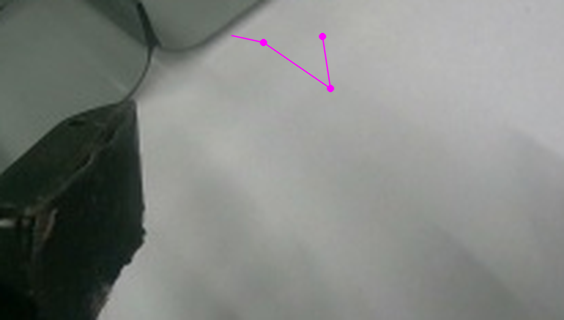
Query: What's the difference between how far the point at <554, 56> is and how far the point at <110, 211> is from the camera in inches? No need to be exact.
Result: 3 inches
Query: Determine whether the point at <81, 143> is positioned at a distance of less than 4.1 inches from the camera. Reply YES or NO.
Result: YES
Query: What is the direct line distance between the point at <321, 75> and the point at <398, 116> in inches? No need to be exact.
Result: 1 inch
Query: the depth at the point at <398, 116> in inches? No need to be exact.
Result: 6 inches
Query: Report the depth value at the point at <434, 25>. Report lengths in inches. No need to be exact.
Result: 6 inches
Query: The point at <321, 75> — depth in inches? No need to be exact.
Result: 6 inches
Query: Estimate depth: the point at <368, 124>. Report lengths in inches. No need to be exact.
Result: 6 inches
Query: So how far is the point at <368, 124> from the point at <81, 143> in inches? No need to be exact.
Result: 3 inches
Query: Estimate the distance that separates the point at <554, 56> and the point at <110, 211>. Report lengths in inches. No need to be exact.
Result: 5 inches
